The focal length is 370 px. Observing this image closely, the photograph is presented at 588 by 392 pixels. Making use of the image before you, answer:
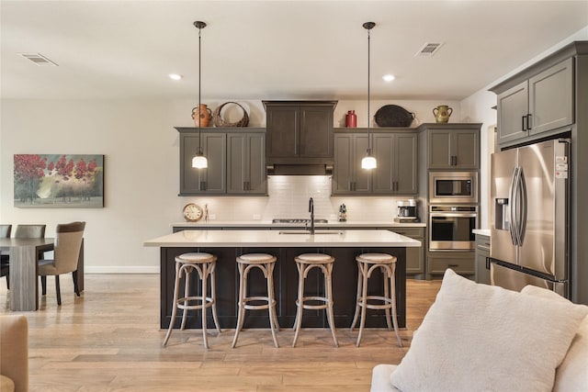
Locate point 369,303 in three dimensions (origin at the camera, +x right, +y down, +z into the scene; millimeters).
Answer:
(724, 1027, 3562)

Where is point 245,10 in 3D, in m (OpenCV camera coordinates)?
(-0.40, -1.56, 3.13)

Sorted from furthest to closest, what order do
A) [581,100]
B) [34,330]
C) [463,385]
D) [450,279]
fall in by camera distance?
[34,330], [581,100], [450,279], [463,385]

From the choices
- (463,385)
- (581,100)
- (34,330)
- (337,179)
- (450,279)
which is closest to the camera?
(463,385)

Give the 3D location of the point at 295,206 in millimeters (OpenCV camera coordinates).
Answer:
(23, 166, 6141)

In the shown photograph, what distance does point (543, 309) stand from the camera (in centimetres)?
122

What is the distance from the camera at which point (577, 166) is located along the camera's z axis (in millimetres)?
2898

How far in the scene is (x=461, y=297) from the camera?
139 cm

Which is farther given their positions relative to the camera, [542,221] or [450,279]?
[542,221]

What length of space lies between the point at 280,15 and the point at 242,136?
275 cm

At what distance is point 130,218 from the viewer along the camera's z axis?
20.1 feet

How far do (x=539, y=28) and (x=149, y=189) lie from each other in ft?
18.2

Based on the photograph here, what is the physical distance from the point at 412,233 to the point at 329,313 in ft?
9.50

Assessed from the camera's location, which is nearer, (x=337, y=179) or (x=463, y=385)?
(x=463, y=385)

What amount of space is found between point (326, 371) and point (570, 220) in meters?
2.23

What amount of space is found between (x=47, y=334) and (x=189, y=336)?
130 cm

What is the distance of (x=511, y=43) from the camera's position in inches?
149

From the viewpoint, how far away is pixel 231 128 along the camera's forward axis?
5773mm

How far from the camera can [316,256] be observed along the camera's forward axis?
3229 millimetres

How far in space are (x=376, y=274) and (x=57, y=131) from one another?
220 inches

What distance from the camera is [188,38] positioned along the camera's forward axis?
368 centimetres

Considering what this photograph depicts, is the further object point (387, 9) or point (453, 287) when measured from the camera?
point (387, 9)

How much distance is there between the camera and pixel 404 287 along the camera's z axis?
11.6ft
